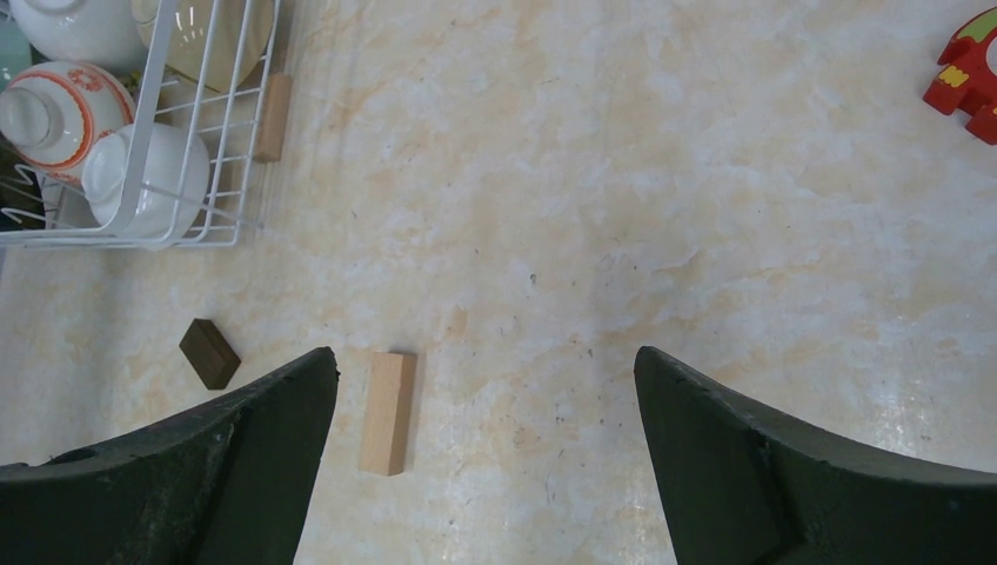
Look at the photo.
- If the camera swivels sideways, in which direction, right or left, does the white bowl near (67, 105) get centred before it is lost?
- Left.
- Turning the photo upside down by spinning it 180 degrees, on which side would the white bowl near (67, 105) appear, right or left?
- Right.
